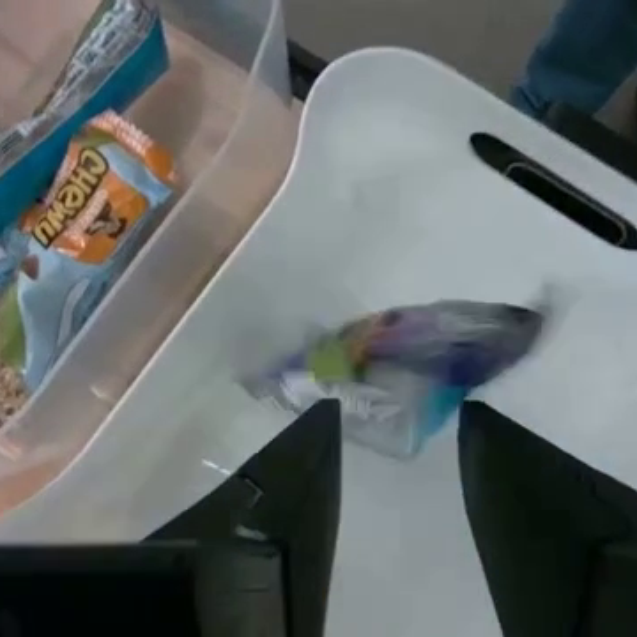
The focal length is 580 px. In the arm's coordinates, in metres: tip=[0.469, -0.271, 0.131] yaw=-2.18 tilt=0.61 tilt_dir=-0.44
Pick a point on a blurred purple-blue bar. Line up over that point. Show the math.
Blurred purple-blue bar: pixel (406, 361)
Where the gripper would land: (411, 445)
Gap right in the picture ~ 0.000 m
Gap up in the picture ~ 0.027 m
Picture right, in the arm's axes = (cos(yaw), sin(yaw)) = (cos(-2.18), sin(-2.18)) = (-0.572, -0.820)
Picture up, in the arm's axes = (-sin(yaw), cos(yaw)) = (0.820, -0.572)
Move = gap right * picture right + gap up * picture up = 0.000 * (-0.572, -0.820) + 0.027 * (0.820, -0.572) = (0.022, -0.015) m
Target = tip + move = (0.469, -0.271) + (0.022, -0.015) = (0.491, -0.286) m
Distance to move = sqrt(0.022**2 + (-0.015)**2) = 0.027 m
Already lined up (within 0.02 m)? 0.027 >= 0.02, so no
